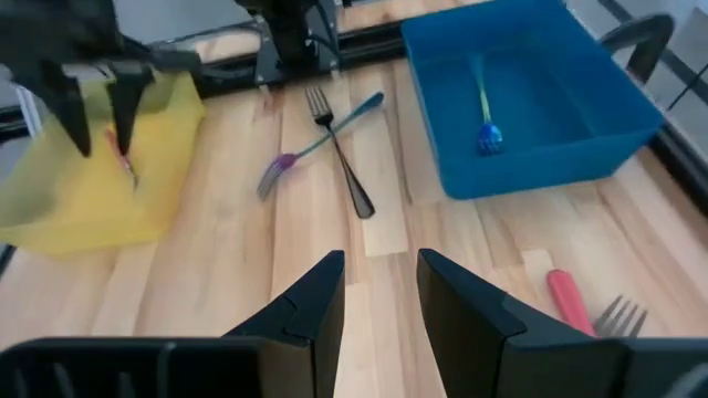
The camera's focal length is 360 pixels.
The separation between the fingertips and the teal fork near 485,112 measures 0.355 meters.
